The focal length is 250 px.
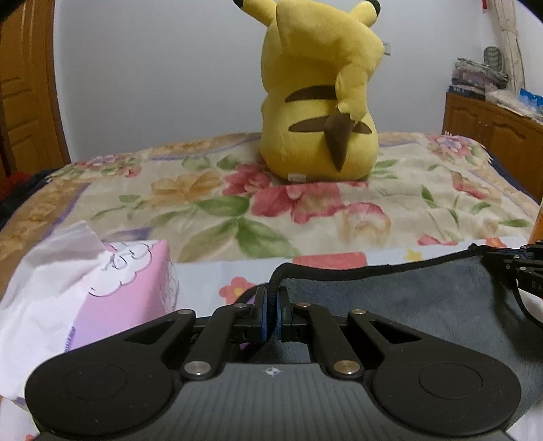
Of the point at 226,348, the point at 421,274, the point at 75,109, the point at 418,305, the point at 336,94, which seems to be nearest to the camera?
the point at 226,348

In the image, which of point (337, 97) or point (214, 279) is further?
point (337, 97)

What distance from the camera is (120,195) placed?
1.340 ft

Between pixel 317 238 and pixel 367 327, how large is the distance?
23.6 cm

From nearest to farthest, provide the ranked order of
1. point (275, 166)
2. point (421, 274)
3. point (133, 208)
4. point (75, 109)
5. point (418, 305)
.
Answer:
point (418, 305) < point (421, 274) < point (133, 208) < point (275, 166) < point (75, 109)

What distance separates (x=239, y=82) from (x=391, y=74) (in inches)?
35.71

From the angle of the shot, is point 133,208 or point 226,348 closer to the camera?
point 226,348

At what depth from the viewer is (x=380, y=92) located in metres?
1.250

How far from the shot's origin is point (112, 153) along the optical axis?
4.077 feet

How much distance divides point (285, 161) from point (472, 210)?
0.368 metres

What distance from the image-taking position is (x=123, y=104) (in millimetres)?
1093

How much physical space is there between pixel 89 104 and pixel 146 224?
136.1 cm

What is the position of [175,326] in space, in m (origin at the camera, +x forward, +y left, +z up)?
(0.080, 0.035, -0.032)

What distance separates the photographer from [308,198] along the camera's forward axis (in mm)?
379

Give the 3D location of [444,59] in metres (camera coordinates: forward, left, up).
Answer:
(1.082, -1.135, 1.171)

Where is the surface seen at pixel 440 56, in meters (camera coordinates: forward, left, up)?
(1.071, -1.099, 1.184)

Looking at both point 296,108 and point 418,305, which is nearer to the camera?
point 418,305

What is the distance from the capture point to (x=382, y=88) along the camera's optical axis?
123.4 centimetres

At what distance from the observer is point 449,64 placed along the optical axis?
43.26 inches

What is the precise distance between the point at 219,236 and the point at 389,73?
1.507 m

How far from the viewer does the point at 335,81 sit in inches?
12.97

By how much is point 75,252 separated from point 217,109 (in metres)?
1.292

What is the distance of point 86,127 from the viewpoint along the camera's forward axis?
1108 millimetres
